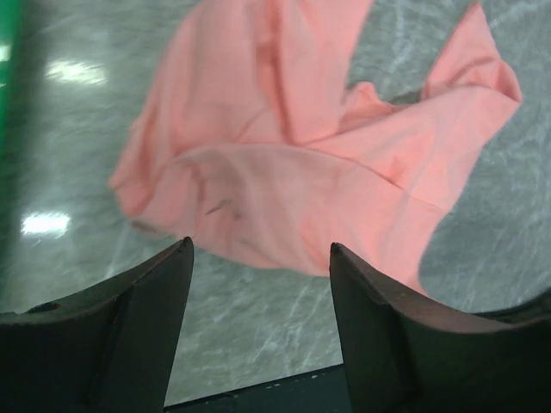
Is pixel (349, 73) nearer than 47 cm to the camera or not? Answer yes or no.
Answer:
yes
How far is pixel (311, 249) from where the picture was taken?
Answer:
~33.3 cm
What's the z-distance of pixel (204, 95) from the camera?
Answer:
~26.7 cm
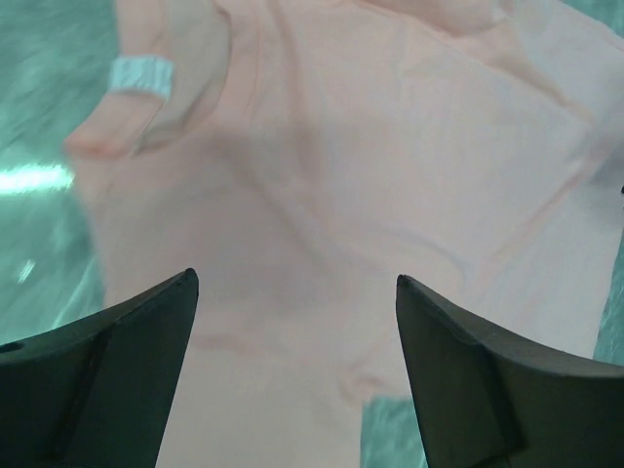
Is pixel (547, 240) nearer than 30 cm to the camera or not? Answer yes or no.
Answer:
no
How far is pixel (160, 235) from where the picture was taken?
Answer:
~25.0 cm
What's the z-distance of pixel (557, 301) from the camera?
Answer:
~48.1 cm
